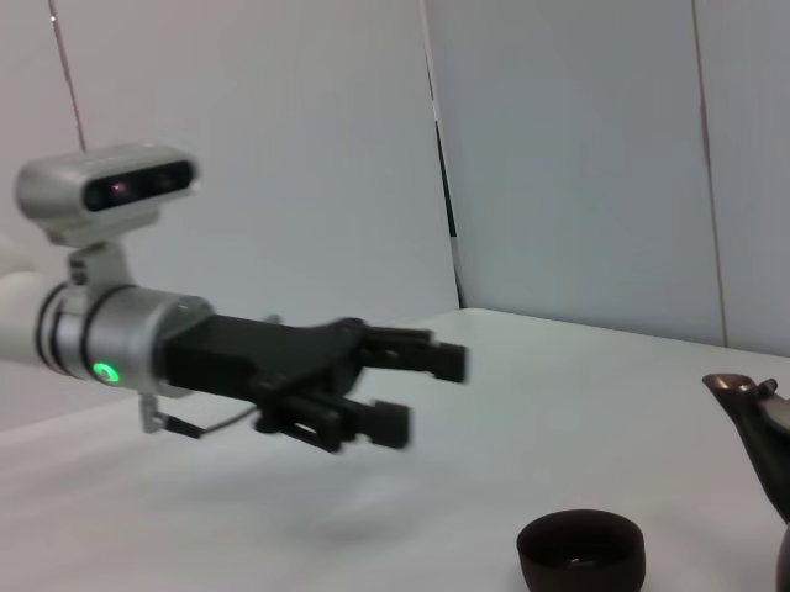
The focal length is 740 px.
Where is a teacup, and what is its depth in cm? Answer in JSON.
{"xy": [580, 551], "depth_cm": 33.3}
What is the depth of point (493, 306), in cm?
98.3
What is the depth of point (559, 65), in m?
0.748
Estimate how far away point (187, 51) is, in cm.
81.3
